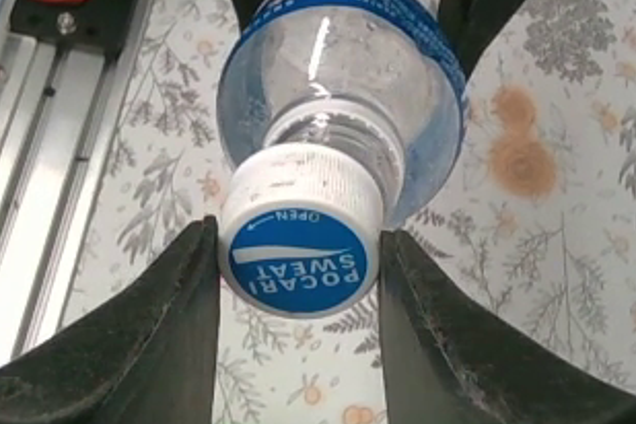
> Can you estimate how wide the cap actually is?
0.027 m
